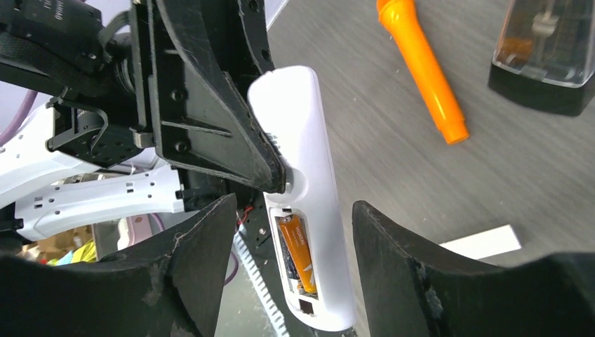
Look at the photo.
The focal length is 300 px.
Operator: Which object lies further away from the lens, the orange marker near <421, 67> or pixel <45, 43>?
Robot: orange marker near <421, 67>
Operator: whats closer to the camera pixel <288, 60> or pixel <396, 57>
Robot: pixel <396, 57>
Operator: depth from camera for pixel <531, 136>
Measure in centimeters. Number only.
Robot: 32.8
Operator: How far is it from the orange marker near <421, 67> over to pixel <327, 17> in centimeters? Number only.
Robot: 22.1
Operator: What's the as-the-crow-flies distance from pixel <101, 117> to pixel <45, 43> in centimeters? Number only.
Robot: 7.8
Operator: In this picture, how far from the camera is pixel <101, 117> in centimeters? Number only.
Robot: 25.7
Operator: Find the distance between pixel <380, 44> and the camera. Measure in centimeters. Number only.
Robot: 45.3
